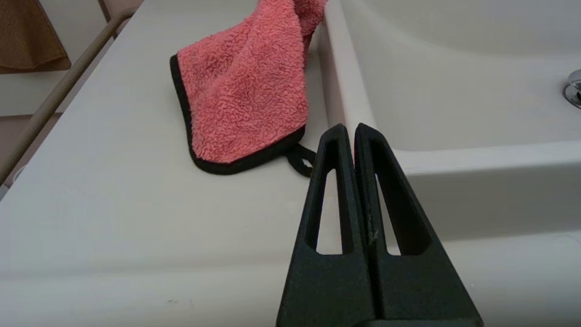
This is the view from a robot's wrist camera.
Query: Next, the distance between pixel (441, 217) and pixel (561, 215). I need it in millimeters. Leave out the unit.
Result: 65
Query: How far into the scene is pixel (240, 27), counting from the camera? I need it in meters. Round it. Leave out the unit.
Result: 0.28
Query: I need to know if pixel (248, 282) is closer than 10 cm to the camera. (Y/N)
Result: N
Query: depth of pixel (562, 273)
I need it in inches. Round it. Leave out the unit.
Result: 7
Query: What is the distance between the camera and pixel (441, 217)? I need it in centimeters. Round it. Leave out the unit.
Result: 19
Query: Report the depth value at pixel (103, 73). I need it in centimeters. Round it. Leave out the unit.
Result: 38
